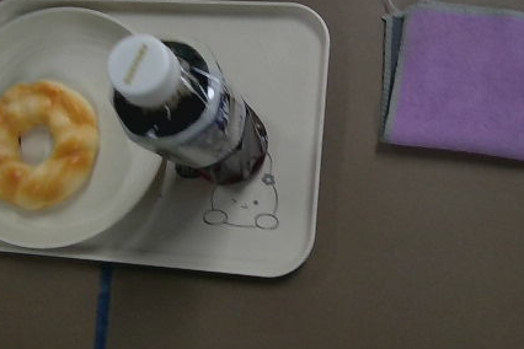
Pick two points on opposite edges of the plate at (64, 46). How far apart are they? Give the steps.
True size ≈ 19.6 cm
Edges: (16, 19), (70, 244)
Apparent size = sqrt((70 - 16)^2 + (244 - 19)^2) = 231 px
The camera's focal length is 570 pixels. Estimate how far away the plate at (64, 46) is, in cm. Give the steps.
Distance = focal length * true size / apparent size = 570 * 19.6 / 231 = 48.4 cm
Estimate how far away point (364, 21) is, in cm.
46.7
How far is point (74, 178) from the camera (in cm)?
44.5
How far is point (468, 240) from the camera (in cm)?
42.2
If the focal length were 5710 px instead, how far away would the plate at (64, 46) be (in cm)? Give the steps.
Distance = focal length * true size / apparent size = 5710 * 19.6 / 231 = 484.5 cm
